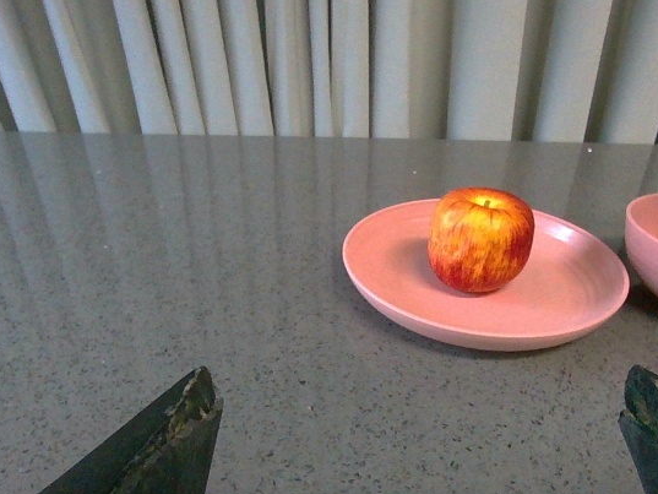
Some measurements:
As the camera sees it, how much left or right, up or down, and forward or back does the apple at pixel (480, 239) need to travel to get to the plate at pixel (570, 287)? 7.4 centimetres right, 3.1 centimetres down, 4.4 centimetres forward
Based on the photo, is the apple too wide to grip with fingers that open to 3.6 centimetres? yes
